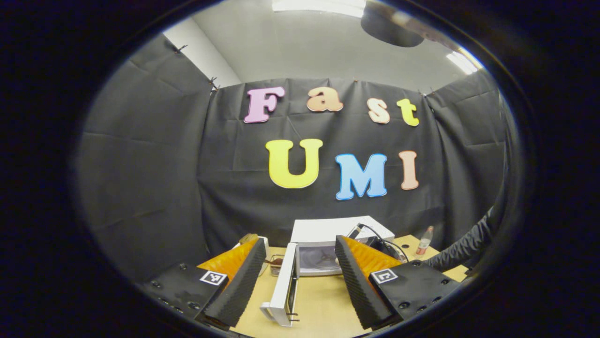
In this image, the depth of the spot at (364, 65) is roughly 150 cm.
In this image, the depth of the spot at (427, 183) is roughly 87 cm.
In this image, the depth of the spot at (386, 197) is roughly 88 cm.
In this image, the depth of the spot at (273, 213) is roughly 84 cm.
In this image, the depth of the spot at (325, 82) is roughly 95 cm.
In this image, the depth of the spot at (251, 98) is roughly 93 cm.
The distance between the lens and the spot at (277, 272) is 54 cm.
